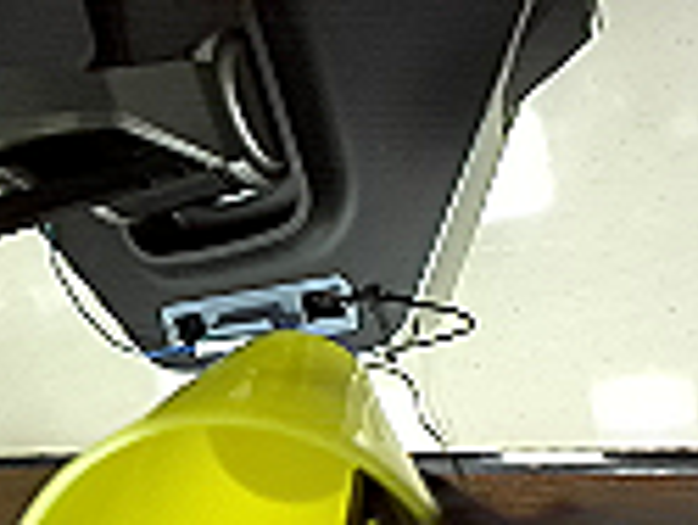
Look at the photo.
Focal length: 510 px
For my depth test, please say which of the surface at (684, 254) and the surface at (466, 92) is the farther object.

surface at (684, 254)

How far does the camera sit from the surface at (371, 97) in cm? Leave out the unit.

40.3

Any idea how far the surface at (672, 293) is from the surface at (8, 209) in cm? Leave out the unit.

73.0

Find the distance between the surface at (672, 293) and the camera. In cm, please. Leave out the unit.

67.4

